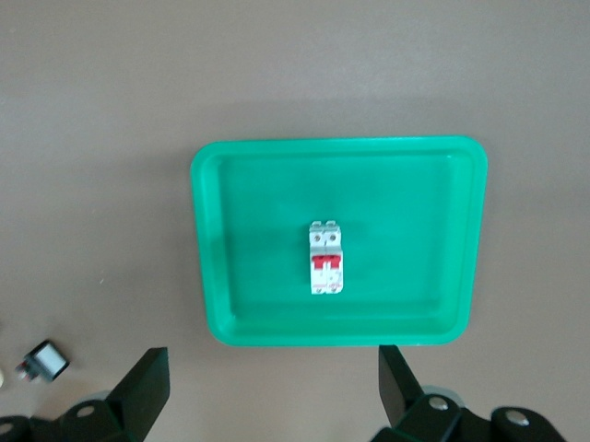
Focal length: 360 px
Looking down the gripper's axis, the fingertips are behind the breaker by 222 mm.
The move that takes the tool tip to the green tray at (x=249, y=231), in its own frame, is 47 mm left, 15 mm up and 292 mm forward.
